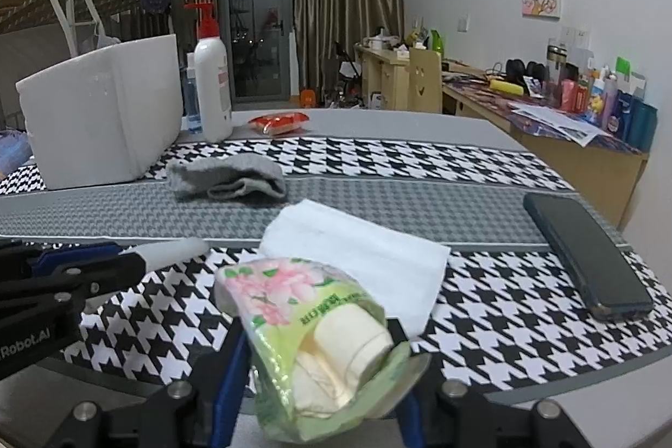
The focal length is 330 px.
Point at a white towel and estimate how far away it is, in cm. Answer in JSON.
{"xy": [400, 268], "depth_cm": 19.7}
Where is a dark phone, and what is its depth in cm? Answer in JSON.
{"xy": [569, 231], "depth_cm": 22.9}
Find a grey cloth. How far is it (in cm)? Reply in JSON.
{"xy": [238, 175], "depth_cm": 29.0}
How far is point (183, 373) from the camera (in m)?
0.15
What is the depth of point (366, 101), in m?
2.60
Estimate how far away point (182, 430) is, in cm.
6.4
